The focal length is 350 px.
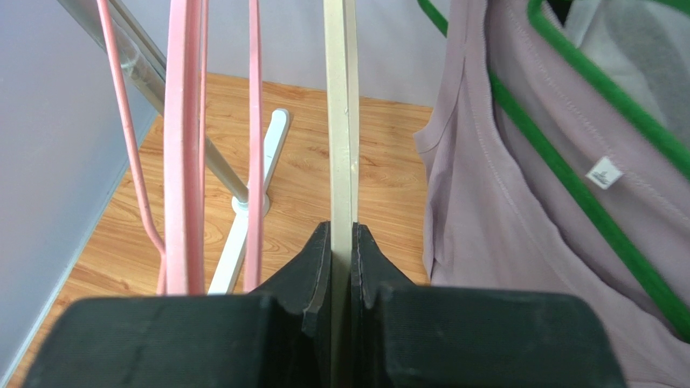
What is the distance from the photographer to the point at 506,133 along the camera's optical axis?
240mm

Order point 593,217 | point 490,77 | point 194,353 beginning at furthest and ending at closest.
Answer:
1. point 490,77
2. point 593,217
3. point 194,353

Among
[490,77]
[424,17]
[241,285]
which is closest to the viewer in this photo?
[490,77]

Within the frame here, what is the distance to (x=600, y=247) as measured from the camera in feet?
0.660

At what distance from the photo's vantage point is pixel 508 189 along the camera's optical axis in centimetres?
25.5

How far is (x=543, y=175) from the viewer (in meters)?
0.223

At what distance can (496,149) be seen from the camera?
248mm

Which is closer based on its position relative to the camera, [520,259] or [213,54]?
[520,259]

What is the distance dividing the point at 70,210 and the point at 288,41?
0.496 metres

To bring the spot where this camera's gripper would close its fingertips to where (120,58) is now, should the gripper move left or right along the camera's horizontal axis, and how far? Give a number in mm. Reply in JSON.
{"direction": "left", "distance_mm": 165}

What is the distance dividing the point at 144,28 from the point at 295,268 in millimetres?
758

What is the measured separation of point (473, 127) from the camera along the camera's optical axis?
259 millimetres

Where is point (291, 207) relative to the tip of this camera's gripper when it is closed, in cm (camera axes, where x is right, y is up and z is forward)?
(-8.2, -0.7, 44.4)

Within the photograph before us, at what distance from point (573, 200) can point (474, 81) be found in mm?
99

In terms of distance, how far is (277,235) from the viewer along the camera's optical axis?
0.577 meters

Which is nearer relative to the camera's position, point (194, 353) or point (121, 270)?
point (194, 353)

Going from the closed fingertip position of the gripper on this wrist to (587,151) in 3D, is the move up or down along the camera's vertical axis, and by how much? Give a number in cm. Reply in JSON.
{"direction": "up", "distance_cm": 3.9}

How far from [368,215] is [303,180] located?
13.2 cm

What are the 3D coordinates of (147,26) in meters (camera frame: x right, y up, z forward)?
(-0.366, 0.317, 0.654)

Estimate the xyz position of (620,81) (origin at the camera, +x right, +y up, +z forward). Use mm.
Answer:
(155, 62, 190)

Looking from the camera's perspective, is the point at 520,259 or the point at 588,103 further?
the point at 520,259

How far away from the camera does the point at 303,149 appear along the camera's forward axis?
0.637 meters

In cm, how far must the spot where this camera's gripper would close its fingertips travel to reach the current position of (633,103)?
14.1

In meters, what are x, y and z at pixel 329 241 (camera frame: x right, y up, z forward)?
(-0.004, -0.017, 0.118)

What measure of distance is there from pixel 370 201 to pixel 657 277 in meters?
0.427

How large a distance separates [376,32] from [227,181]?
0.311 metres

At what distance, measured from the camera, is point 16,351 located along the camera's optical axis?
1.836 ft
